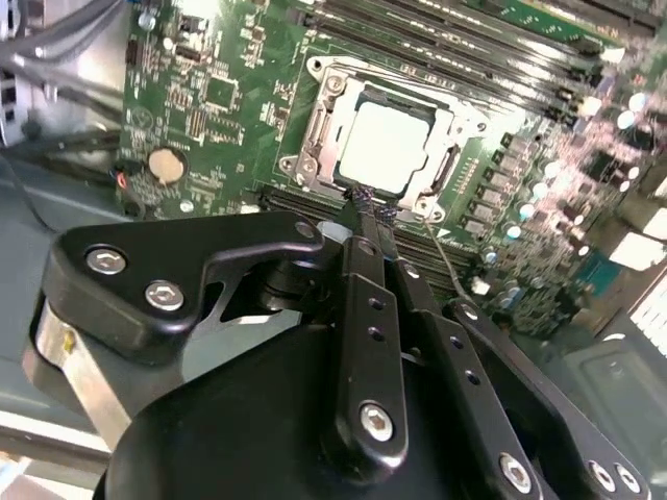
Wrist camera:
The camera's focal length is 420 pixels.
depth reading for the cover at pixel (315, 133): 22.3 cm
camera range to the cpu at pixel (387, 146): 22.2 cm
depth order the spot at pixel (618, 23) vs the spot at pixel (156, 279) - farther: The spot at pixel (618, 23)
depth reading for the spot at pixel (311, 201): 24.7 cm
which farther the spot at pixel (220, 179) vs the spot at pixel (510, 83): The spot at pixel (220, 179)
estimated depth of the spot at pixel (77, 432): 13.0 cm
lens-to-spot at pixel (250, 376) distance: 6.9 cm
